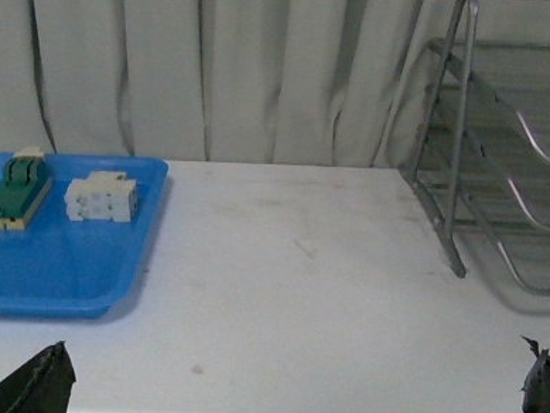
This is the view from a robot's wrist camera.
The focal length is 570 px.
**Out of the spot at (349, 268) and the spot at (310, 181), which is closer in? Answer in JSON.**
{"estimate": "spot at (349, 268)"}

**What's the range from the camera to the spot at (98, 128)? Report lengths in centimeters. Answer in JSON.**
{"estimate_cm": 78.5}

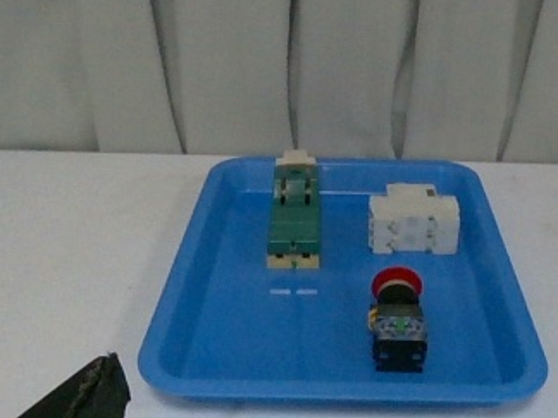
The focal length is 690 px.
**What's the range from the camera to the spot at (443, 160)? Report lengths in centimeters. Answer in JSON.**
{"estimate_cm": 75.2}

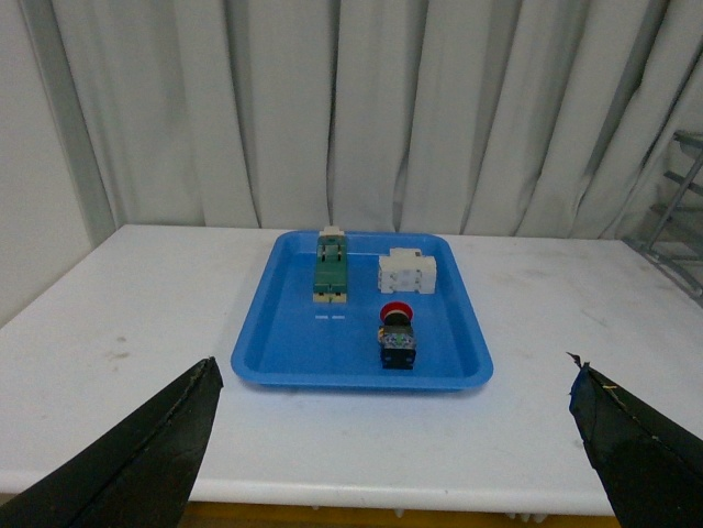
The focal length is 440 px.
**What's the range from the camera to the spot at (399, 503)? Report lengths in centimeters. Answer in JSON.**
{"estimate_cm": 35.8}

